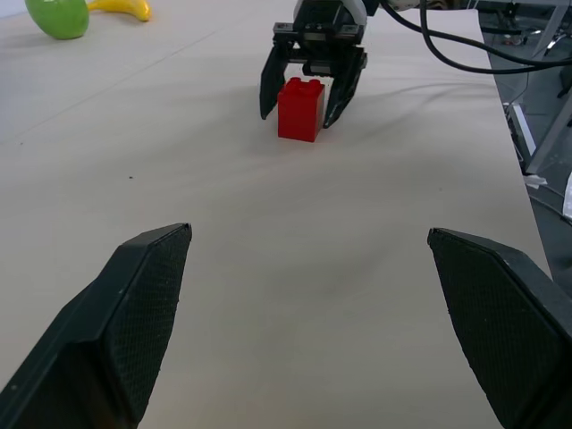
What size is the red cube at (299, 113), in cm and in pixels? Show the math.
True size ≈ 4.8 cm
Endpoints: (297, 139), (302, 82)
Size in pixels = √((302 - 297)² + (139 - 82)²) = 57 px
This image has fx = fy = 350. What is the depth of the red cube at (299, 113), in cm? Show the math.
Distance = focal length × true size / size in pixels = 350 × 4.8 / 57 = 29.5 cm
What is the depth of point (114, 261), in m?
0.071
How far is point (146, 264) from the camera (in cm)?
7.1
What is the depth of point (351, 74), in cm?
30.0
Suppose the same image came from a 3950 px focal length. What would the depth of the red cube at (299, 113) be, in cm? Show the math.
Distance = focal length × true size / size in pixels = 3950 × 4.8 / 57 = 332.6 cm
